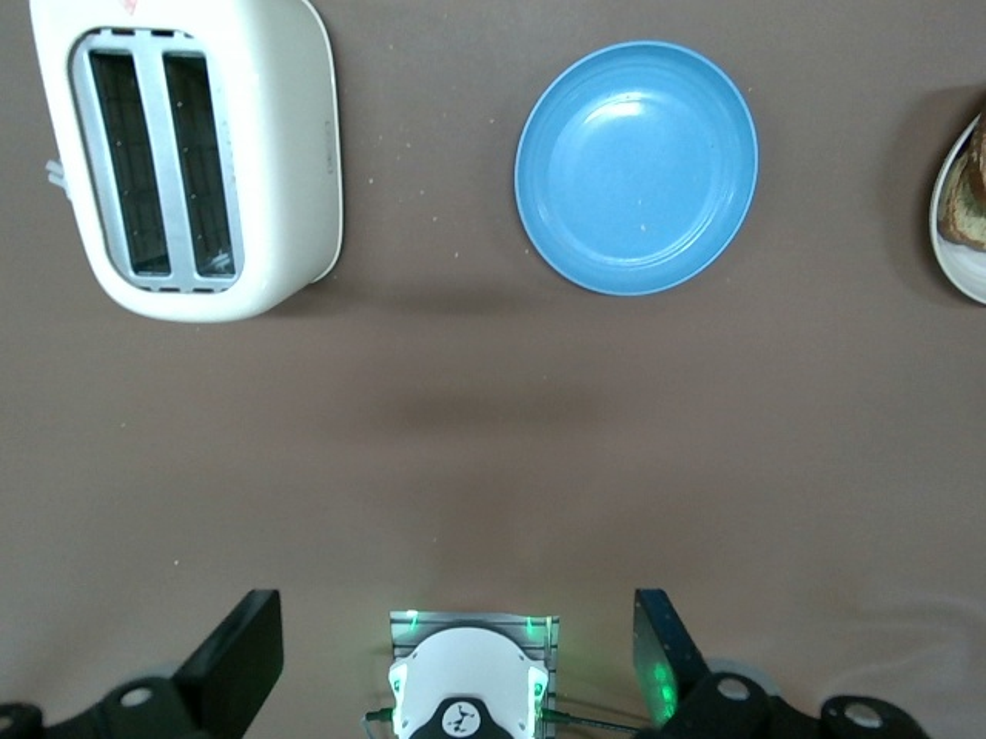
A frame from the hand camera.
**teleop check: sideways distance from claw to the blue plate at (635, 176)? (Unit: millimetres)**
right: 126 mm

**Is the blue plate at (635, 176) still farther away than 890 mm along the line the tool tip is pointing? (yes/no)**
no

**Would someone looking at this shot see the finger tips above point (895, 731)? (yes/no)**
yes

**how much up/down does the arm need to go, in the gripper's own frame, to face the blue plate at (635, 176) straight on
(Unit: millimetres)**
up: 201 mm

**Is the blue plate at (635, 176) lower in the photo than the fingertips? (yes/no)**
no

